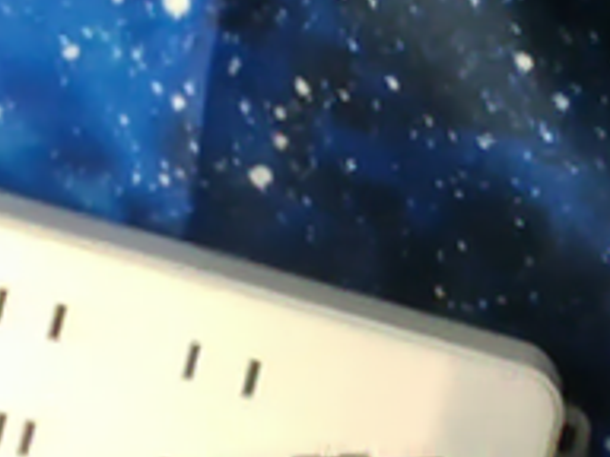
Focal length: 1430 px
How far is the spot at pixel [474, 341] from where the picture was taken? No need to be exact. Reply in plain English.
From the viewpoint of this photo, the spot at pixel [474, 341] is 300 mm away.
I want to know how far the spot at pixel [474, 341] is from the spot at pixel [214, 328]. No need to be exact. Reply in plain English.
The straight-line distance between the spot at pixel [474, 341] and the spot at pixel [214, 328] is 54 mm.
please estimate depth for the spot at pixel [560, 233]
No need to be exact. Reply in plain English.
The spot at pixel [560, 233] is at a depth of 312 mm.
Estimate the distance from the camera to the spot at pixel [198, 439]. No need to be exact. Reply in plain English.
Seen from the camera, the spot at pixel [198, 439] lies at a depth of 300 mm.
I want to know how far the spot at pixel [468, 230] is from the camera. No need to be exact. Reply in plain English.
The distance between the lens and the spot at pixel [468, 230] is 316 mm.
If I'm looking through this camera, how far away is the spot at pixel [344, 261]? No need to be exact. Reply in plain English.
The camera sees the spot at pixel [344, 261] at a depth of 320 mm.
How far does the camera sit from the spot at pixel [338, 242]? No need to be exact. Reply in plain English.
The estimated depth of the spot at pixel [338, 242] from the camera is 319 mm.
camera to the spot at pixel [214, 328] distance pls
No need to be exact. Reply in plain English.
The spot at pixel [214, 328] appears at a camera distance of 297 mm.
